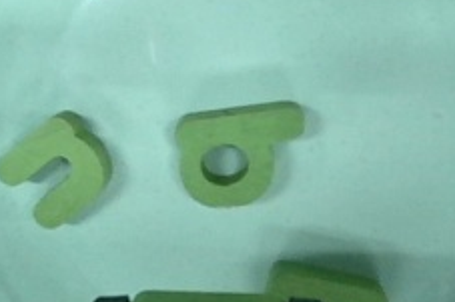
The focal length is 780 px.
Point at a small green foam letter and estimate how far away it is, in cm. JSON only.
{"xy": [63, 139], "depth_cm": 19.5}
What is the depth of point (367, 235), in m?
0.205
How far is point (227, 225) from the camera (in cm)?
20.4
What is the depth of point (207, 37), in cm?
19.7
